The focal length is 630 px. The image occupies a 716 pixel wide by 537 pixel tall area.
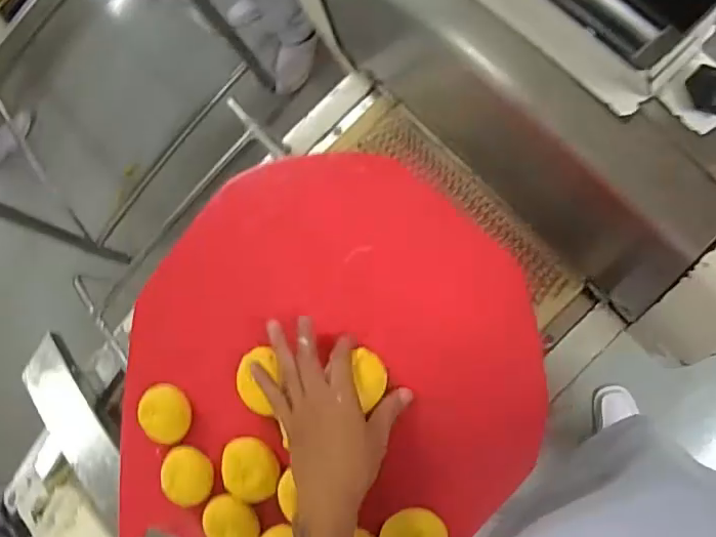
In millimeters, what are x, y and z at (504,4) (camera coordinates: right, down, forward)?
(112, -218, 476)

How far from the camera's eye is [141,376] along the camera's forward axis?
25.17 inches

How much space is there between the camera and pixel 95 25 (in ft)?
6.378

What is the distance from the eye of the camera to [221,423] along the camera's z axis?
0.558 meters

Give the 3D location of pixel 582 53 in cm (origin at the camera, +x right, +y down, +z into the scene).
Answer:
(16.9, -17.2, 45.2)

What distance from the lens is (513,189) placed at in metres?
0.658

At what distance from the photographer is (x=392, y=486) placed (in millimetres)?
491

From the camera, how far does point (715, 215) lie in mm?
415

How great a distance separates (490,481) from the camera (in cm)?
48.5

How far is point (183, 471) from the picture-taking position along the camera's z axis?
568 mm

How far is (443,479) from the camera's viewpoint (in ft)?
1.595
